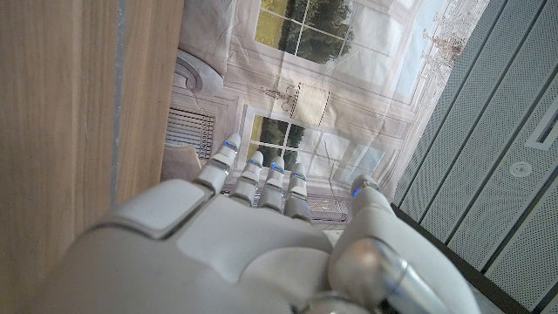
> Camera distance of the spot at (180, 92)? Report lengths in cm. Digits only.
56.8
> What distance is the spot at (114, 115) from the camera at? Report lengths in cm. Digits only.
31.3
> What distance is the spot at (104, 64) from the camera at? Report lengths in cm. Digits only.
26.6
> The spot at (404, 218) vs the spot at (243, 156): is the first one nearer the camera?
No.
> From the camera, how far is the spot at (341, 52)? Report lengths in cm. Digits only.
58.0
